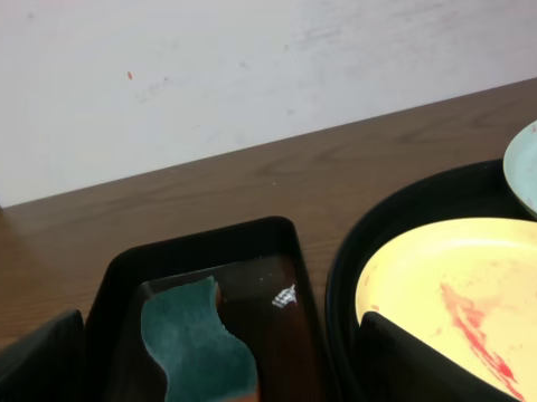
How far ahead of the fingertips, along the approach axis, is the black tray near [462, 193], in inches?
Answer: Roughly 9.9 in
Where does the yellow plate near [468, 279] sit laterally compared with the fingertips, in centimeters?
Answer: 18.9 cm to the right
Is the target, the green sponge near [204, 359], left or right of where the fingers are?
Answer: Left
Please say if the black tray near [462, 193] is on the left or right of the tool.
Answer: Right
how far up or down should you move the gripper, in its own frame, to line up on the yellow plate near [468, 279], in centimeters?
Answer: 10.2 cm down
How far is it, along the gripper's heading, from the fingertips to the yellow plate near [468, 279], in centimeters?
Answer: Roughly 15.0 cm
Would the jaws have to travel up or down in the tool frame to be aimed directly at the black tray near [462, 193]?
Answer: Down
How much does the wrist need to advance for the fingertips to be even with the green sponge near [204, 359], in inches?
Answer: Roughly 4.4 in
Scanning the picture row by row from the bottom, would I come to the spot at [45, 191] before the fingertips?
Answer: No
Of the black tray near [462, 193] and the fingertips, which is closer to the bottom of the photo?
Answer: The fingertips
